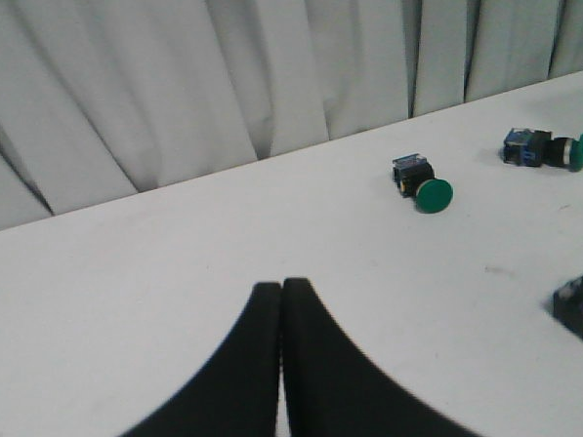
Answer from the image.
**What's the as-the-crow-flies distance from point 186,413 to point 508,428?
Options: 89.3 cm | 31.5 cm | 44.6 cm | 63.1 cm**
31.5 cm

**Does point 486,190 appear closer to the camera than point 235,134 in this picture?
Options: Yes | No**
Yes

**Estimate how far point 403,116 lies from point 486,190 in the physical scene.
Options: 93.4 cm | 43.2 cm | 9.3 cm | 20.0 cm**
20.0 cm

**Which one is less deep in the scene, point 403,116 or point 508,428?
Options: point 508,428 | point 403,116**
point 508,428

